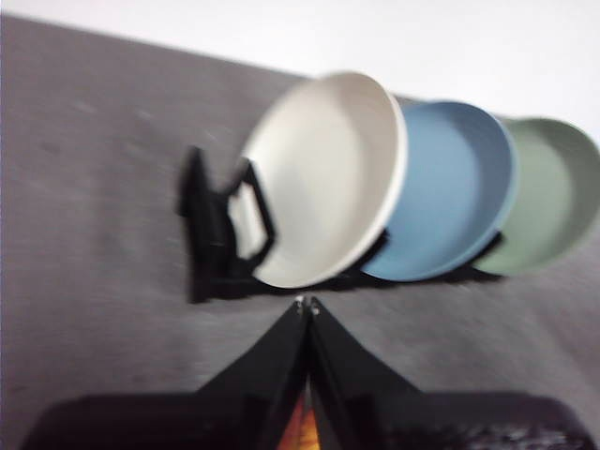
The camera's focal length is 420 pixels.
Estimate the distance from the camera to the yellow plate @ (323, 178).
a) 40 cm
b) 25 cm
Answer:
a)
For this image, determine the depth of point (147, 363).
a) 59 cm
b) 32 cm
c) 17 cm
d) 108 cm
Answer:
b)
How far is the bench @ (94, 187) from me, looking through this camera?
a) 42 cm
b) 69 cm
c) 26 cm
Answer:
a)
